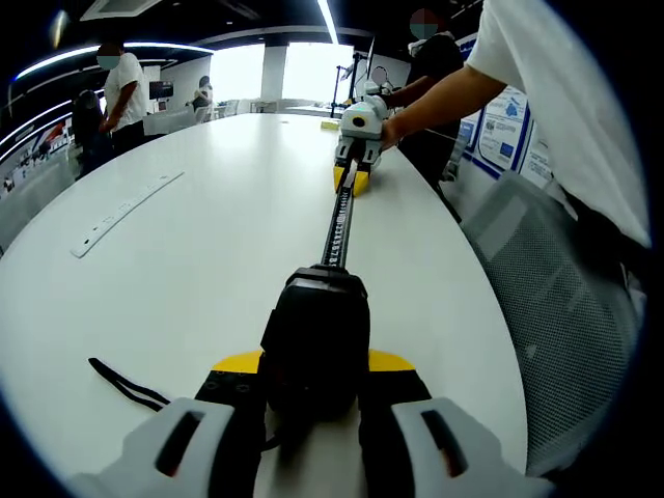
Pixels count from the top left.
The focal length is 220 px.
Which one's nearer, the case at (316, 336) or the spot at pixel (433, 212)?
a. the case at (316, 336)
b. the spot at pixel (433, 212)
a.
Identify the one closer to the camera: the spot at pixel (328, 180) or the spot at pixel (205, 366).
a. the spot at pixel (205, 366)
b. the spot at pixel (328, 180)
a.
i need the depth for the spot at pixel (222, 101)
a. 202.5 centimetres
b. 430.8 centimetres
b.
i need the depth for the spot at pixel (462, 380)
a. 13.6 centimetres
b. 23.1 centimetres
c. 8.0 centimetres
a.
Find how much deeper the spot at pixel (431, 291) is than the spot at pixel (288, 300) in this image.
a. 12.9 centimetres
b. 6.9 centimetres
a.
